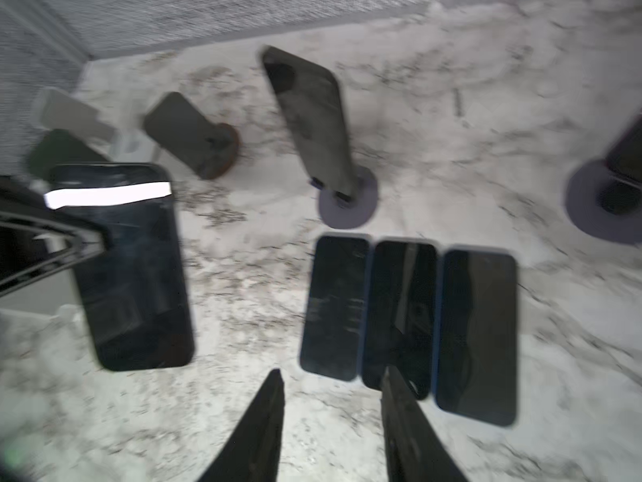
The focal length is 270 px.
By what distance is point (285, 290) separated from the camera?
341 mm

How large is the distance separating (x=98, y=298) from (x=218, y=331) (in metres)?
0.179

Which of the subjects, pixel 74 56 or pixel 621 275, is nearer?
pixel 621 275

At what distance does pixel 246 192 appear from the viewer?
0.399m

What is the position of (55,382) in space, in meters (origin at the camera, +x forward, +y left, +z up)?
(0.425, 0.401, -0.200)

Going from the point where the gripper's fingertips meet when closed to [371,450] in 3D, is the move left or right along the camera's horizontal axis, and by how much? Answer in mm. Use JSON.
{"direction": "right", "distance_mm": 49}

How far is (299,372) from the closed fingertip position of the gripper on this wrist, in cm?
23.7

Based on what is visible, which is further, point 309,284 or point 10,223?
point 309,284

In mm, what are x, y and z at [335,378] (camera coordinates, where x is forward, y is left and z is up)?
(291, -16, -137)

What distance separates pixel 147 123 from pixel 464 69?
404 mm

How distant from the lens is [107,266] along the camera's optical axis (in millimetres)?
189

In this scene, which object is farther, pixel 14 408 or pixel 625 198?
pixel 14 408

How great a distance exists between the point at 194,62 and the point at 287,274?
1.471 ft

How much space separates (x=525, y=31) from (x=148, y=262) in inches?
18.66

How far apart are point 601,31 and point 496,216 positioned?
24.1 cm

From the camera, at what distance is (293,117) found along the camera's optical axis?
0.221 metres

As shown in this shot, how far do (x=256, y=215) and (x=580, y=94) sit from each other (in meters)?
0.408

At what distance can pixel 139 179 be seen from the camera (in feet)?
0.583

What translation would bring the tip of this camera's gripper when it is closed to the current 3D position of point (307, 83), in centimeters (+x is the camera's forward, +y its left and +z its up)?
(7.6, 1.0, 14.3)

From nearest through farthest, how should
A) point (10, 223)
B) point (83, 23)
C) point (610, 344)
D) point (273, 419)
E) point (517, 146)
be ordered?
point (273, 419) → point (10, 223) → point (610, 344) → point (517, 146) → point (83, 23)

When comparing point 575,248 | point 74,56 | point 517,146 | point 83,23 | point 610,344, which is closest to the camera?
point 610,344

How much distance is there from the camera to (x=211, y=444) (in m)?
0.325

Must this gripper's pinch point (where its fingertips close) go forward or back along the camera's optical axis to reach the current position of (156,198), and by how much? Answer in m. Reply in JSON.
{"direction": "forward", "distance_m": 0.083}

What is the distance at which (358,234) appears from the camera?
329 mm

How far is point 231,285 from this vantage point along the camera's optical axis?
14.47 inches

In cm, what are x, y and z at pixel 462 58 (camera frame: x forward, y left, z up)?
(34.1, -18.5, 22.3)

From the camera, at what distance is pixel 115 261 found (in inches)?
7.41
